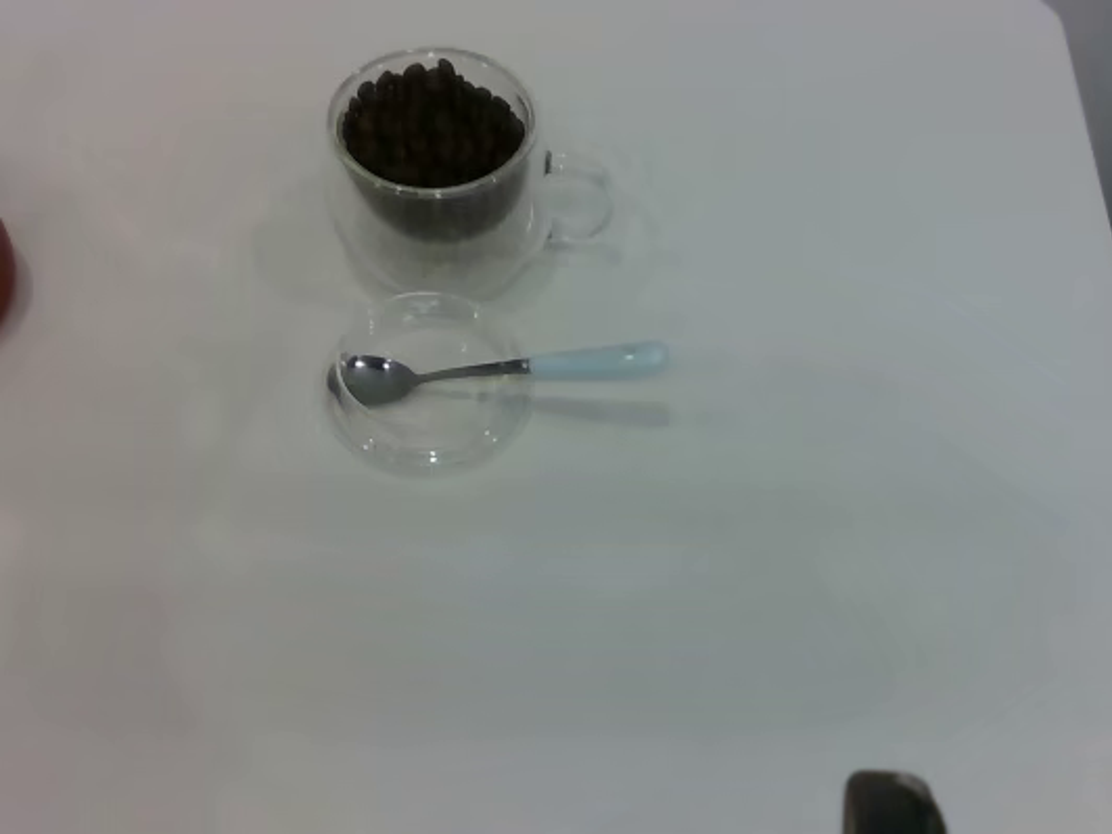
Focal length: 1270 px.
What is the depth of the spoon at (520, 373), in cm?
55.6
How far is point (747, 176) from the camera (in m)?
0.63
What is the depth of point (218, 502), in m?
0.52
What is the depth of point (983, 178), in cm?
64.2
